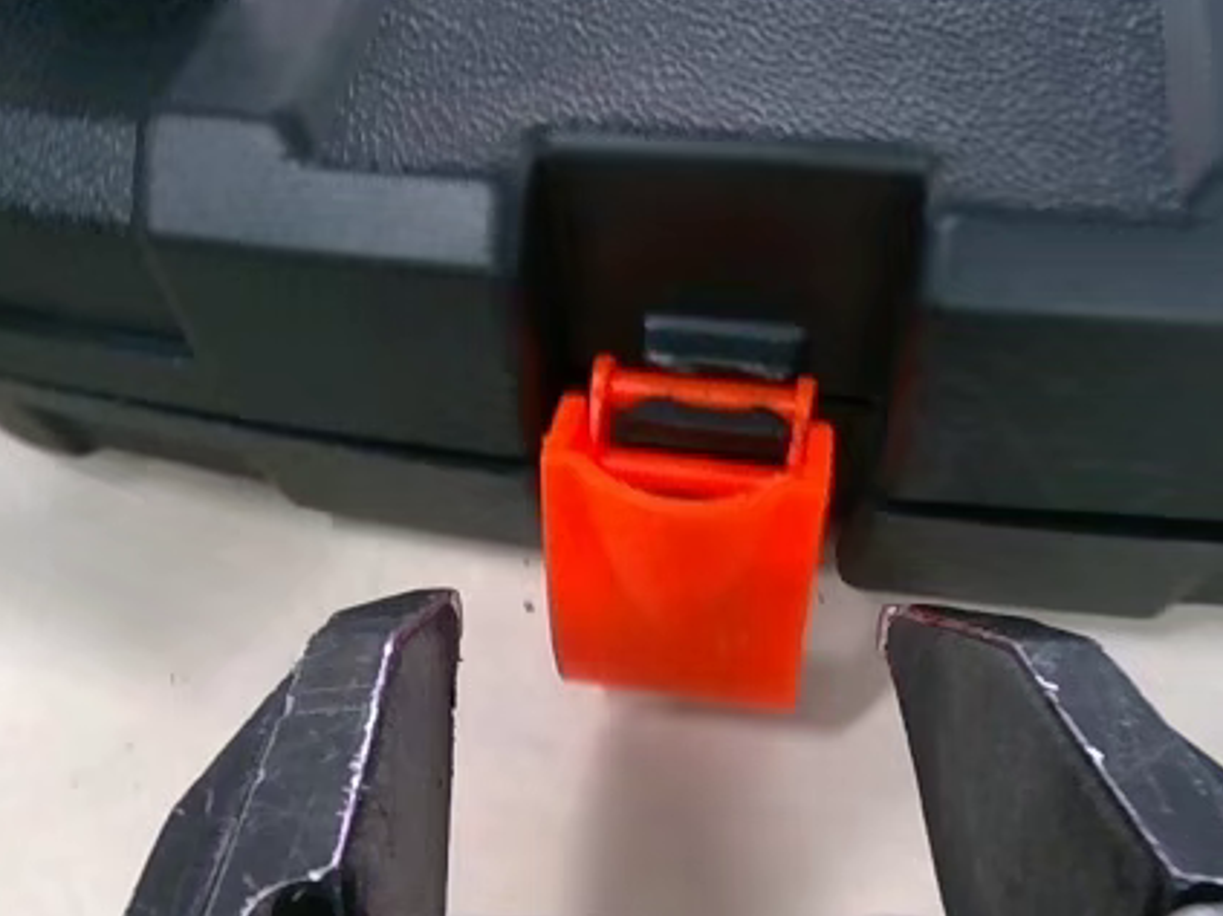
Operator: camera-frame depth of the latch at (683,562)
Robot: 114 mm or so.
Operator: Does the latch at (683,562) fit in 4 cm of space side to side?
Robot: yes
